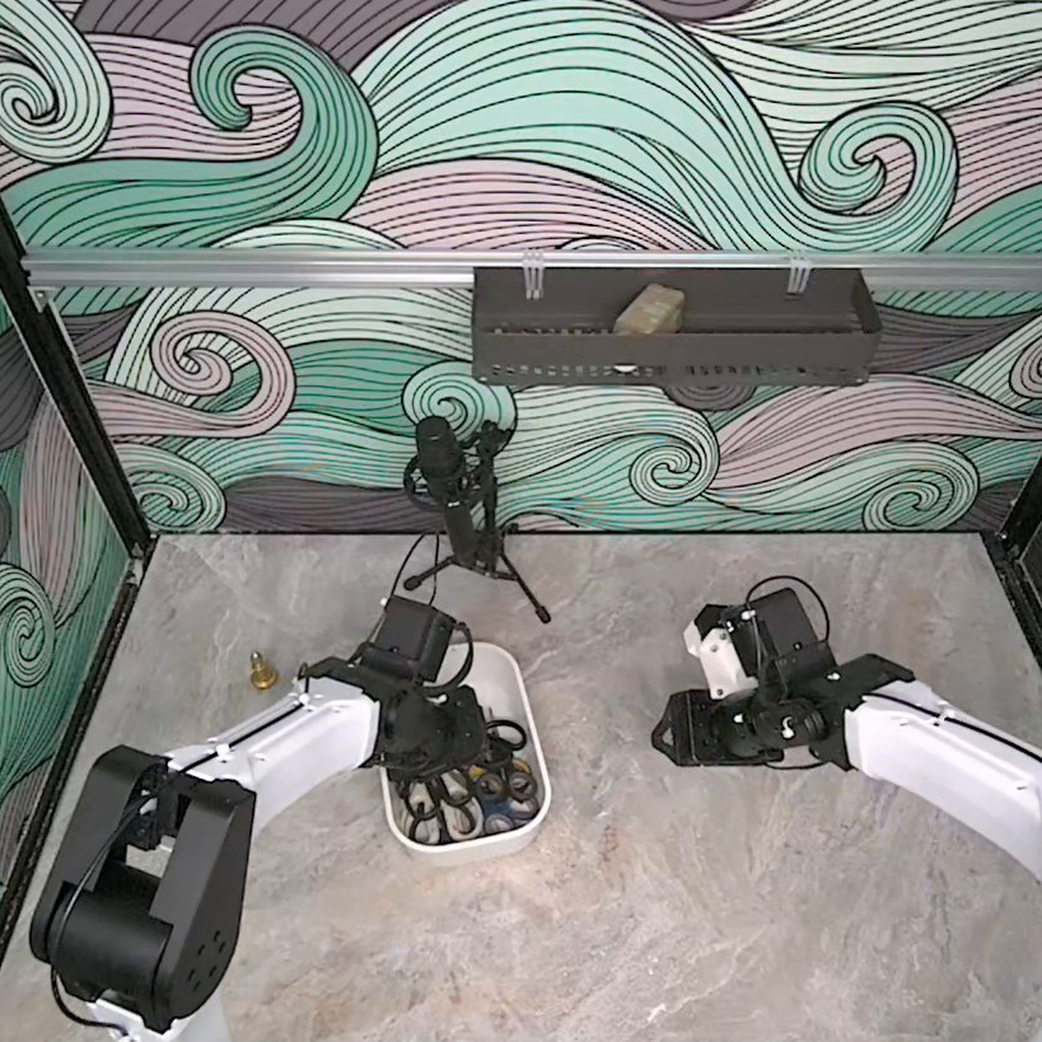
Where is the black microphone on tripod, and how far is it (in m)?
(454, 466), 0.982 m
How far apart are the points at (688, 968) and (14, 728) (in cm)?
74.7
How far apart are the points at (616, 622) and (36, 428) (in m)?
0.708
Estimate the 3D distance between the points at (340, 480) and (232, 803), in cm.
79.4
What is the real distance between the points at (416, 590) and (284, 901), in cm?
42.0
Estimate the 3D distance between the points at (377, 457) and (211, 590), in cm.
27.2
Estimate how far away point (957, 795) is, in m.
0.569
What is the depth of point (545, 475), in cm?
120.5
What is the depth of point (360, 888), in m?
0.924
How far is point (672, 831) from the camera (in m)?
0.965
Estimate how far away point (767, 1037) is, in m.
0.832
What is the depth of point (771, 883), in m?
0.927
